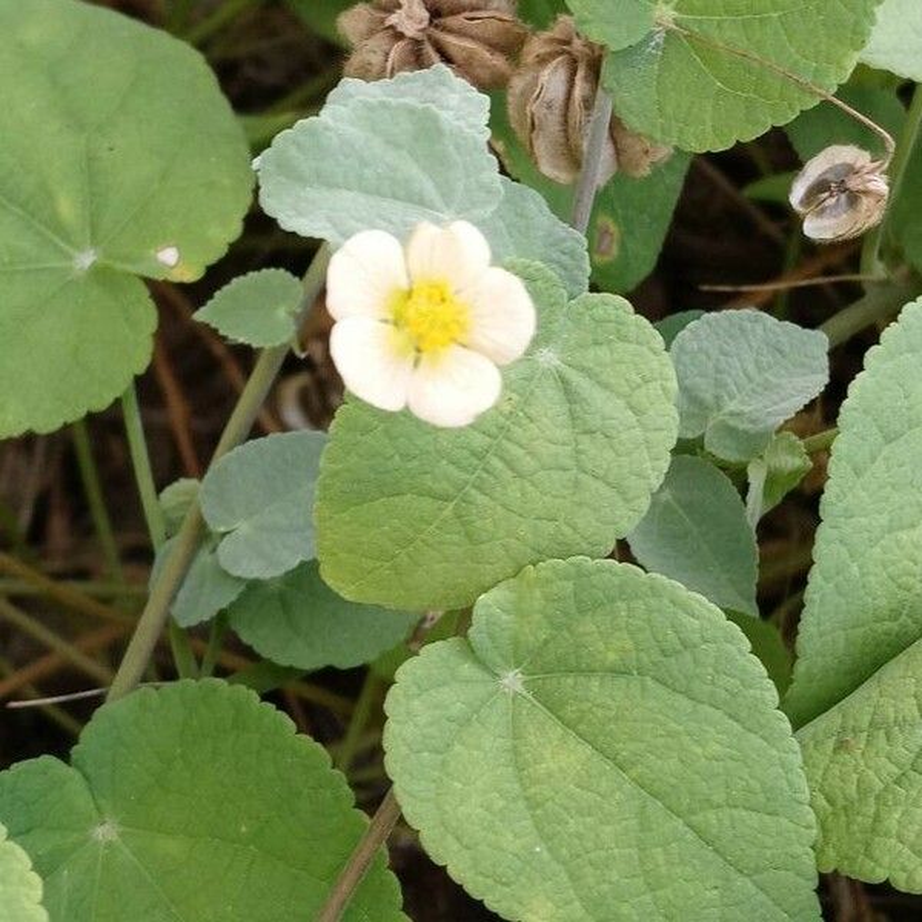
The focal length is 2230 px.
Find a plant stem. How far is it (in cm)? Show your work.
Location: (192, 518)
Opposite edges: (112, 699), (325, 245)
Size in the image = sqrt((325 - 112)^2 + (699 - 245)^2) = 501 px
True size: about 5.8 cm
Depth = focal length * true size / size in the image = 2230 * 5.8 / 501 = 25.8 cm
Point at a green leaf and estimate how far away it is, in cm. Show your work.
Location: (503, 464)
Opposite edges: (325, 575), (669, 363)
Size in the image = sqrt((669 - 325)^2 + (575 - 363)^2) = 404 px
True size: about 3.9 cm
Depth = focal length * true size / size in the image = 2230 * 3.9 / 404 = 21.5 cm
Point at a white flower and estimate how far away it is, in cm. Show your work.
Location: (426, 321)
Opposite edges: (331, 262), (501, 375)
Size in the image = sqrt((501 - 331)^2 + (375 - 262)^2) = 204 px
True size: about 1.8 cm
Depth = focal length * true size / size in the image = 2230 * 1.8 / 204 = 19.7 cm
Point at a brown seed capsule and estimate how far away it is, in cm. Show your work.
Location: (569, 108)
Opposite edges: (527, 42), (610, 177)
Size in the image = sqrt((610 - 527)^2 + (177 - 42)^2) = 158 px
True size: about 1.7 cm
Depth = focal length * true size / size in the image = 2230 * 1.7 / 158 = 24.0 cm
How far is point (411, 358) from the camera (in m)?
0.201
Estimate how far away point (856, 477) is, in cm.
22.0
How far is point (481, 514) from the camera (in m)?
0.216
